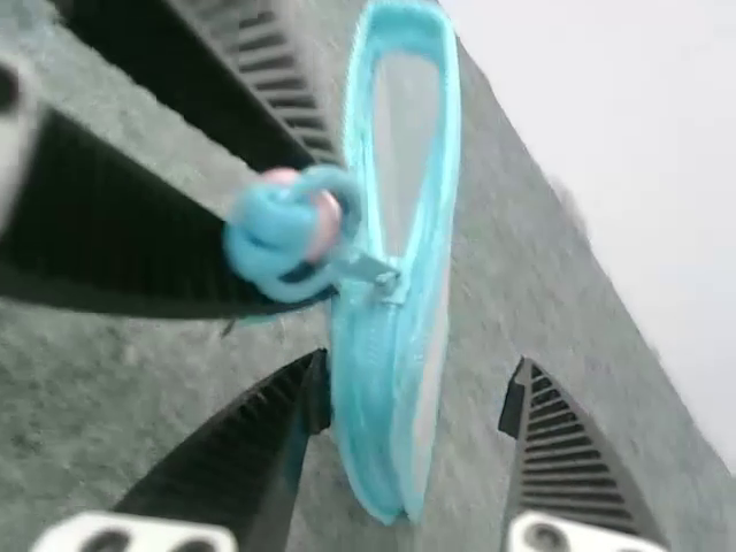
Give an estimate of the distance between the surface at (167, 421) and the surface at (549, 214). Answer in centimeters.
34.6 centimeters.
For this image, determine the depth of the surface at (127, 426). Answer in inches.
8.8 inches.
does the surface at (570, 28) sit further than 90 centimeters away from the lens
No.
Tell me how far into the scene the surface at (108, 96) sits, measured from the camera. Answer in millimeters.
286 millimeters.
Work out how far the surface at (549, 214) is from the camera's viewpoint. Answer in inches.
17.7 inches.
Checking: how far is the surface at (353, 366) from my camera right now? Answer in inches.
4.8 inches.
